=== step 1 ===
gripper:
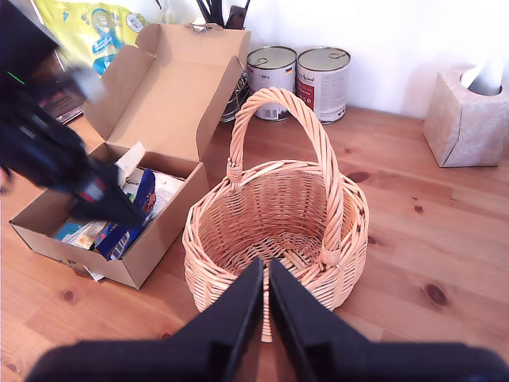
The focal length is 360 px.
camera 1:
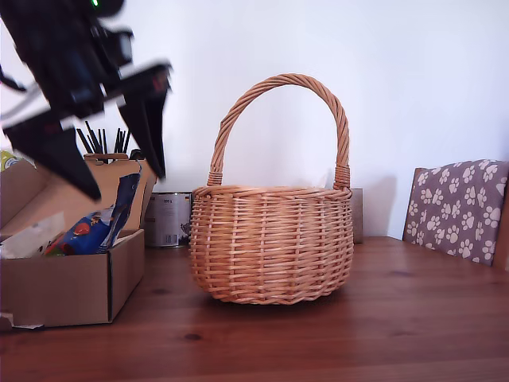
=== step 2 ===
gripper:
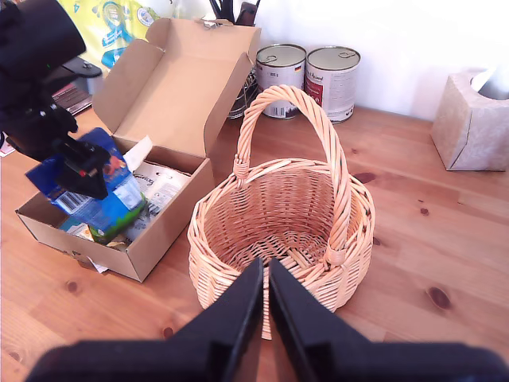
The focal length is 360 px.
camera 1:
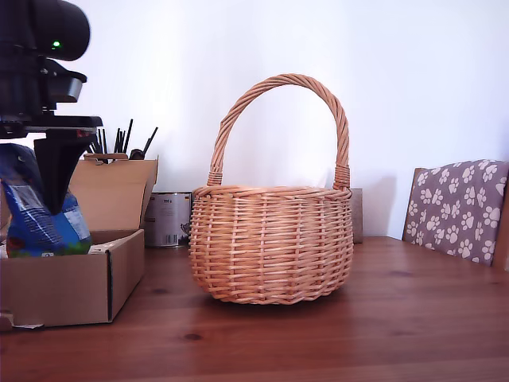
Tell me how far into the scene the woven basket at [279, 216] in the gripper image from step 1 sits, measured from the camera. 20.4 inches.
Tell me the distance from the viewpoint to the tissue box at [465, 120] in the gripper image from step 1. 21.8 inches.
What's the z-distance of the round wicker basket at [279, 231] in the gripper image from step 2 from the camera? 20.6 inches.
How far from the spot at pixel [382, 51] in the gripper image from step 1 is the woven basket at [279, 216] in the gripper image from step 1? 15.7 inches.
